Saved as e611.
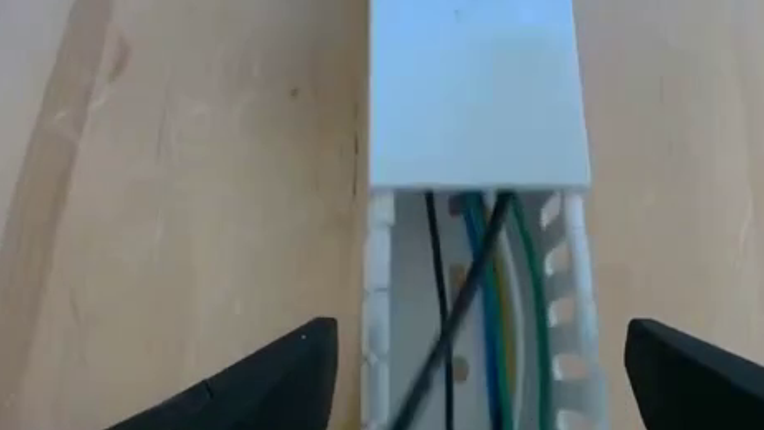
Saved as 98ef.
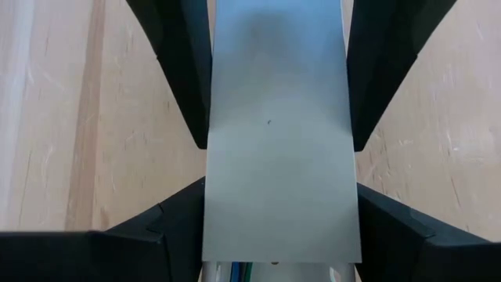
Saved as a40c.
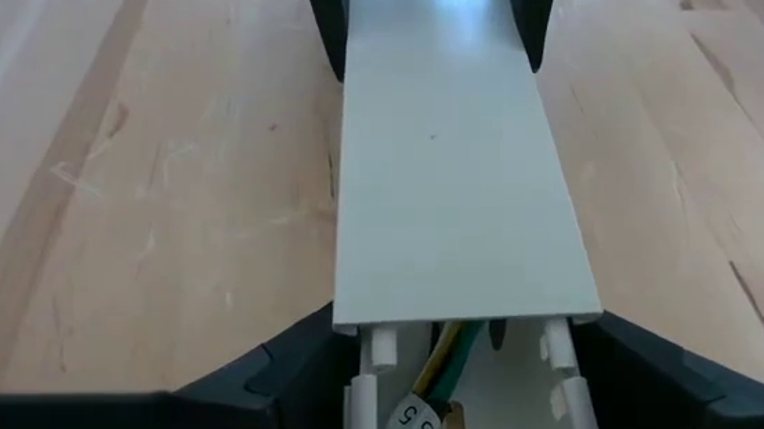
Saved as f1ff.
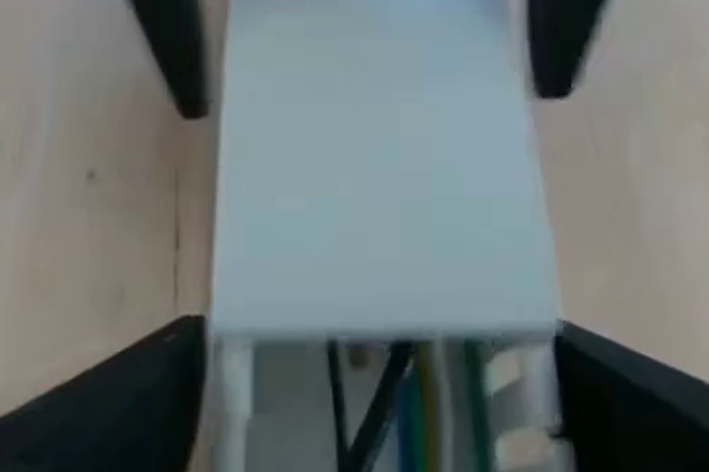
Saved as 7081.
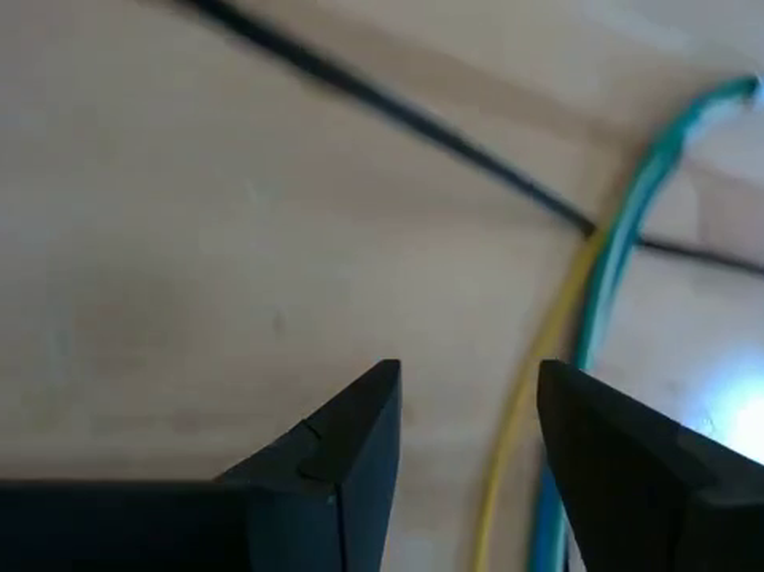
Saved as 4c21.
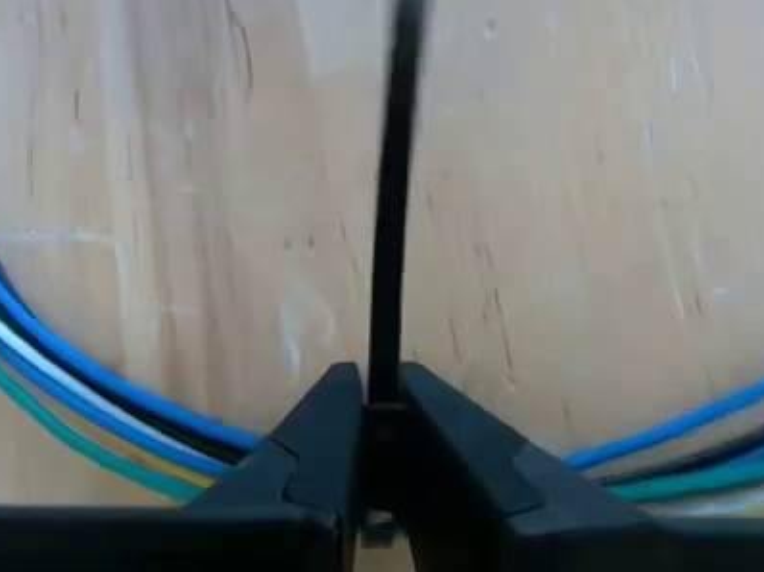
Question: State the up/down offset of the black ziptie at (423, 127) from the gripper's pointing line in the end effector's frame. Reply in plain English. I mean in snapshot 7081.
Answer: Aligning the fingers with the black ziptie at (423, 127), as seen in the wrist camera, takes a vertical move of 49 millimeters up.

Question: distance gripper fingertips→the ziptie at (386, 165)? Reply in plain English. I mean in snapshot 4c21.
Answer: Measured from the fingertips, the ziptie at (386, 165) is 42 millimeters away.

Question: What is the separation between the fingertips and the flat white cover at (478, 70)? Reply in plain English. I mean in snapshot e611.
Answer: The Euclidean distance from the gripper fingertips to the flat white cover at (478, 70) is 63 millimeters.

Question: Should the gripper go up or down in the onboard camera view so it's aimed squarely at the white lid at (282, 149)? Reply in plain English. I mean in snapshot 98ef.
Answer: Seen from the hand camera, aiming at the white lid at (282, 149) calls for a shift up.

